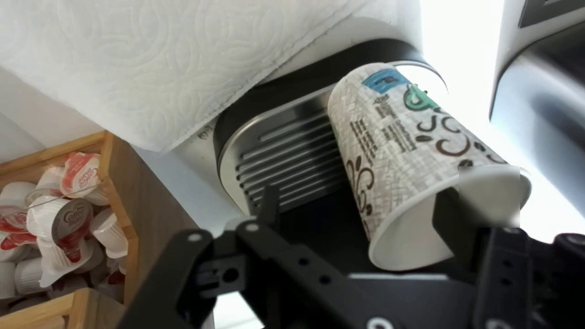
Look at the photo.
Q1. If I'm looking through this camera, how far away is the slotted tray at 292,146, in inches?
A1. 10.4 in from the camera.

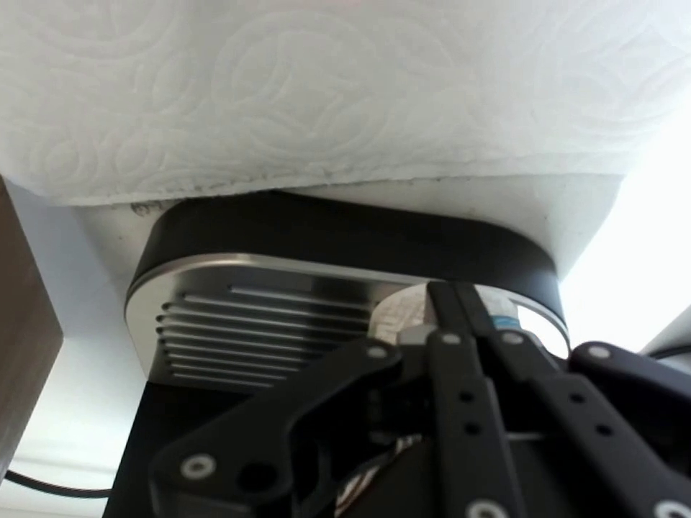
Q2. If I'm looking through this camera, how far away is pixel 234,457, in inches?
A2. 3.4 in from the camera.

